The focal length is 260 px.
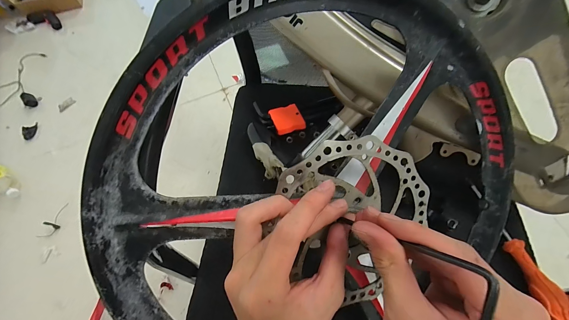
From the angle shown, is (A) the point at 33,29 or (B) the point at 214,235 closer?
(B) the point at 214,235

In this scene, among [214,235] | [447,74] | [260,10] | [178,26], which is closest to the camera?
[178,26]

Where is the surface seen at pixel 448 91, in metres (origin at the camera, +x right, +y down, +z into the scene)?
(0.192, -0.080, 0.302)

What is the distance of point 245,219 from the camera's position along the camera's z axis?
17.9 centimetres

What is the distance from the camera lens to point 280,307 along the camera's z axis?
6.09 inches

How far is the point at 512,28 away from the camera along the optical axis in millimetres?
285

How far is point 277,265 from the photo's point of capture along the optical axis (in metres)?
0.15

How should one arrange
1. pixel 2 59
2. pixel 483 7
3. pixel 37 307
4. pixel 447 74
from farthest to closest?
pixel 2 59, pixel 37 307, pixel 483 7, pixel 447 74

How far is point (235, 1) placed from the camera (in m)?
0.19

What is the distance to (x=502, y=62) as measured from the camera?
0.949 ft

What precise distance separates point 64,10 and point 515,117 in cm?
179.3

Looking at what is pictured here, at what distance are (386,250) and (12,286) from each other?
1.18m

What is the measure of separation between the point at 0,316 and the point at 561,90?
1367 mm

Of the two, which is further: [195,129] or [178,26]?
[195,129]

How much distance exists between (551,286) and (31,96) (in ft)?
5.46

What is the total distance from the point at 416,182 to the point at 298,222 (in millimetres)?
130

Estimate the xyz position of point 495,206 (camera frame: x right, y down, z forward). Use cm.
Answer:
(23.9, 5.2, 29.2)

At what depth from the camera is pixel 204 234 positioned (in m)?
0.23

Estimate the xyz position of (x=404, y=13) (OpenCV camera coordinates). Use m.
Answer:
(0.106, -0.129, 0.229)

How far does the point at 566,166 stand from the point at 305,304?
0.36 metres

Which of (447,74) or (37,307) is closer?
(447,74)

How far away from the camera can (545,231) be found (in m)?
0.79

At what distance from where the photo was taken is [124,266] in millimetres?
217
